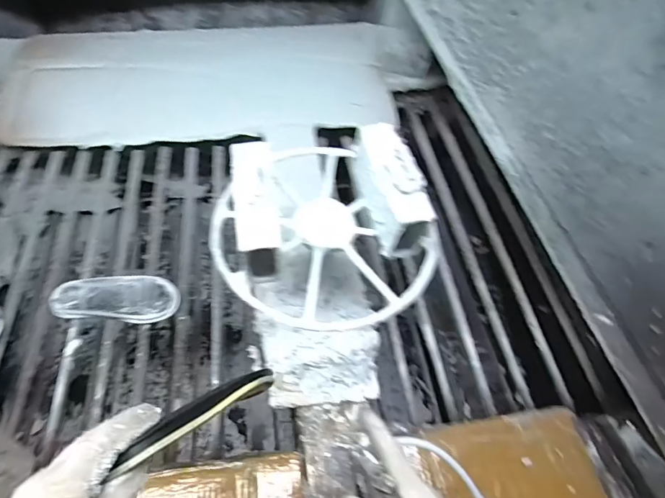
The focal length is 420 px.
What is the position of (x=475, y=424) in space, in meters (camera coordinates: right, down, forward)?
(0.219, 0.271, 0.674)

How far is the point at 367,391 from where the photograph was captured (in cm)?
64.7

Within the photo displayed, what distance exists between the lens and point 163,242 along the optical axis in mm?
889

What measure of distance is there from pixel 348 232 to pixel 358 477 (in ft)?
0.91

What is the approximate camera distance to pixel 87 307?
747 mm

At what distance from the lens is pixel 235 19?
157.8 cm

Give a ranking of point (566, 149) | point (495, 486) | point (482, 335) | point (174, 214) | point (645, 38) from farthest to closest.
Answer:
1. point (482, 335)
2. point (174, 214)
3. point (566, 149)
4. point (495, 486)
5. point (645, 38)

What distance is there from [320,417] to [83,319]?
469 mm

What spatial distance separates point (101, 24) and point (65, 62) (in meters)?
0.49

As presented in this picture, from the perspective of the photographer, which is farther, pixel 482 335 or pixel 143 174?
pixel 482 335

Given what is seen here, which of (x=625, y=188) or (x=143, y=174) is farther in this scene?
(x=143, y=174)

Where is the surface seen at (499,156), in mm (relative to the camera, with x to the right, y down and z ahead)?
(315, -176, 831)

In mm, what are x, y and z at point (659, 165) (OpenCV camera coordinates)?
(382, -99, 528)

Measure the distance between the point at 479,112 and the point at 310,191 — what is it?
46.8 cm

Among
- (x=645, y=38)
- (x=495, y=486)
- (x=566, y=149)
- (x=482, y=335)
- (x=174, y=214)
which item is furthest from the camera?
(x=482, y=335)

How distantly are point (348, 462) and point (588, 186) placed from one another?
1.718ft

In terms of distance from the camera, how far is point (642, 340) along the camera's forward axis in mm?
576

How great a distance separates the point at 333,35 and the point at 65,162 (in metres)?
0.82

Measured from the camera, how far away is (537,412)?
70.2cm

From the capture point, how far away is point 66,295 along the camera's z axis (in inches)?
29.49

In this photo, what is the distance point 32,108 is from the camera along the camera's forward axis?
1047mm

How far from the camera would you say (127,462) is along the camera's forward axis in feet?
1.02
